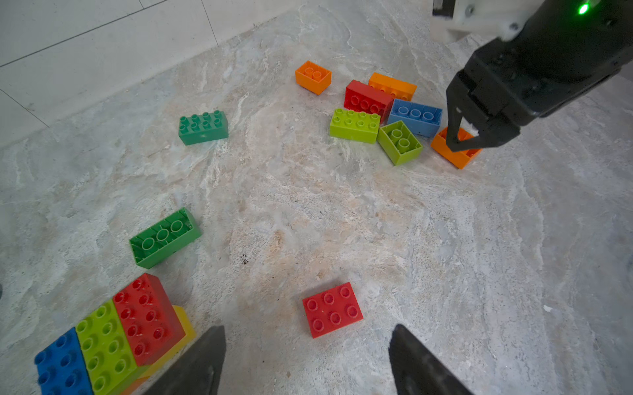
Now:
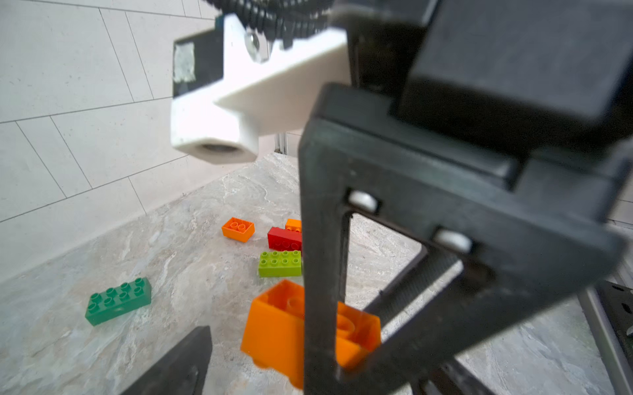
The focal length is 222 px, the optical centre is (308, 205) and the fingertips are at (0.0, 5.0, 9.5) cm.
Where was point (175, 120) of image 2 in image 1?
out of view
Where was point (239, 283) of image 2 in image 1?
[308, 138]
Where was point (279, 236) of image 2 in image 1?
[359, 93]
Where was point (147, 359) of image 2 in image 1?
[228, 182]
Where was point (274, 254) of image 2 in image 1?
[349, 113]
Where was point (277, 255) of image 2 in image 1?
[353, 115]
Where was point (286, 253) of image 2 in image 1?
[363, 115]
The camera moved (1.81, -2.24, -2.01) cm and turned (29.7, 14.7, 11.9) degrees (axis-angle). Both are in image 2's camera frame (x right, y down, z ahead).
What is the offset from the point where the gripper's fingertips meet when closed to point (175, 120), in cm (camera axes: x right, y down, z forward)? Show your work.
Same point in image 1: out of view, so can't triangulate
Depth ≈ 7.7 cm
Right of the camera = (x − centre x) × depth / focal length = (175 − 308) × 7.7 / 222 = -4.6 cm
Down from the camera = (y − centre y) × depth / focal length = (120 − 205) × 7.7 / 222 = -2.9 cm
From the fingertips = (right, down, depth) − fingertips = (-4.6, -2.9, 7.7) − (0.0, 5.0, 9.5) = (-4.6, -7.9, -1.8) cm
Between the fingers? no
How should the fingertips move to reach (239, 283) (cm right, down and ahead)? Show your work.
Same point in image 1: (308, 138)
Lens distortion: small, but non-square pixels can throw off triangulation
Depth ≈ 31.6 cm
Right of the camera ≈ -9.7 cm
Down from the camera ≈ 10.4 cm
From the fingertips = (right, down, depth) − fingertips = (-9.7, 10.4, 31.6) − (0.0, 5.0, 9.5) = (-9.7, 5.4, 22.1) cm
Between the fingers? no
